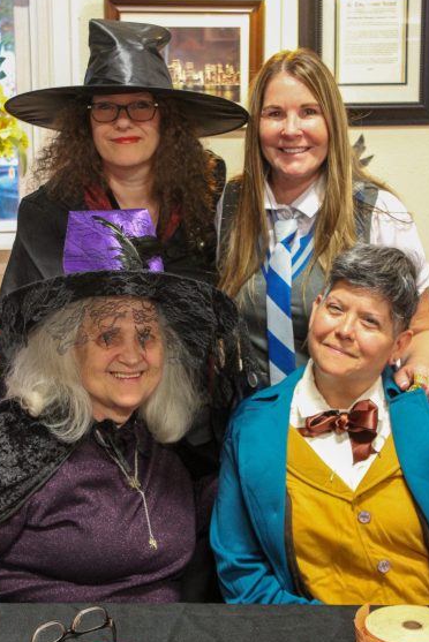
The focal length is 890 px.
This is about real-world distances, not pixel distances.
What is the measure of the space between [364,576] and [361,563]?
3 centimetres

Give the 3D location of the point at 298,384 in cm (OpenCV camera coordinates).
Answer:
(17, 13, 184)

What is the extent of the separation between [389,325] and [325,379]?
0.16 m

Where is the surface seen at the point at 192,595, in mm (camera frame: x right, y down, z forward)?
(-46, 565, 1834)

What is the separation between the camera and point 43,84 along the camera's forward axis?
3.17m

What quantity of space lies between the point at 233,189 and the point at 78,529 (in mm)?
1010

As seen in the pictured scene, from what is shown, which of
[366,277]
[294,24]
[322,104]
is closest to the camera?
[366,277]

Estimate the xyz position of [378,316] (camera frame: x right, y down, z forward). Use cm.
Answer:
(32, -1, 171)

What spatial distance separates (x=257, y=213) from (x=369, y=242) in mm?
287

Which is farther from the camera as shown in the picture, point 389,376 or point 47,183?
point 47,183

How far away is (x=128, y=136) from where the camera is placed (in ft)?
7.27

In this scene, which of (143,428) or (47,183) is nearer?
(143,428)

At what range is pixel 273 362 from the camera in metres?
2.18

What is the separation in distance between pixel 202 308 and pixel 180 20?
1.60 metres

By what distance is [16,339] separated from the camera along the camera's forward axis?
71.4 inches

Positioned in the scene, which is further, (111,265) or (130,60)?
(130,60)

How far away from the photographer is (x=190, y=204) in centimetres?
231

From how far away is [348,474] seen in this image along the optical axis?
1715 millimetres

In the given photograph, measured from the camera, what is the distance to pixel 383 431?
5.74 ft

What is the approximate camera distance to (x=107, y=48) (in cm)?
220

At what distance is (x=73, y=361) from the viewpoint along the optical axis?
1862 millimetres

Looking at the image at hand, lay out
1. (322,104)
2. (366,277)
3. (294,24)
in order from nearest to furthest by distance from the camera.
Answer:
(366,277), (322,104), (294,24)

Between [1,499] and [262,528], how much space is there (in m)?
0.51
